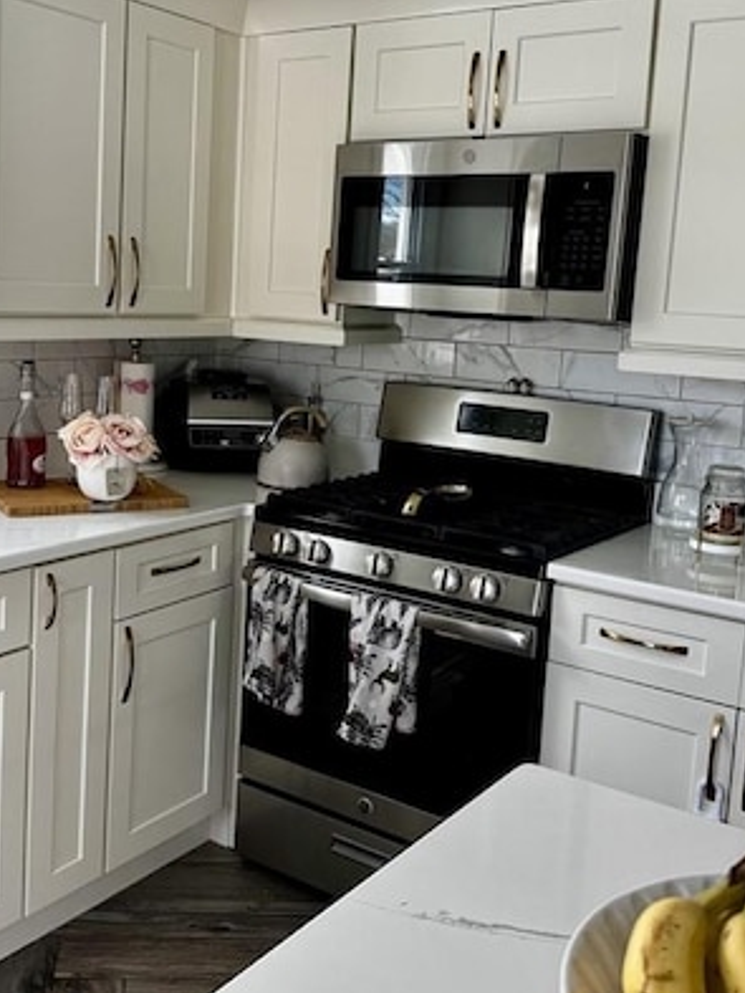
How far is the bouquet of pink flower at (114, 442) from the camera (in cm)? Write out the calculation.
Endpoints: (59, 437), (155, 440)
Physical span ≈ 22.4 cm
Span in the image = sqrt((155 - 59)^2 + (440 - 437)^2) = 96 px
Focal length ≈ 1150 px
Distance = focal length * physical span / span in the image = 1150 * 22.4 / 96 = 268.3 cm
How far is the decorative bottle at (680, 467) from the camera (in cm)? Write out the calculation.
Endpoints: (689, 417), (673, 528)
Physical span ≈ 27.7 cm
Span in the image = sqrt((689 - 673)^2 + (528 - 417)^2) = 112 px
Distance = focal length * physical span / span in the image = 1150 * 27.7 / 112 = 284.4 cm
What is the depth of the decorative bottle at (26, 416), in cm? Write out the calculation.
Endpoints: (28, 359), (25, 488)
Physical span ≈ 32.0 cm
Span in the image = sqrt((28 - 25)^2 + (488 - 359)^2) = 129 px
Distance = focal length * physical span / span in the image = 1150 * 32.0 / 129 = 285.3 cm
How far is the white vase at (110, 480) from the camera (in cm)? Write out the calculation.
Endpoints: (75, 478), (138, 478)
Physical span ≈ 14.7 cm
Span in the image = 138 - 75 = 63 px
Distance = focal length * physical span / span in the image = 1150 * 14.7 / 63 = 268.3 cm
